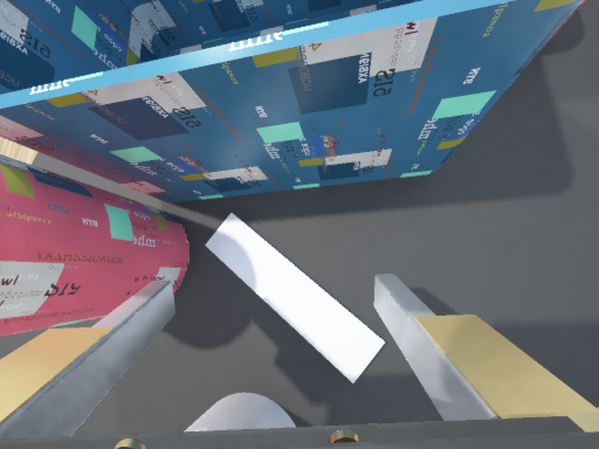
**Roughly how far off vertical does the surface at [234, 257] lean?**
90°

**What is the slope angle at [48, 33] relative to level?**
90°

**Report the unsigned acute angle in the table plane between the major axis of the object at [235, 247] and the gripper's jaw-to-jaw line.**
41°

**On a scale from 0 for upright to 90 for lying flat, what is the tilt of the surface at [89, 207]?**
0°

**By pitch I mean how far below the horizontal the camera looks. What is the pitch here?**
75°

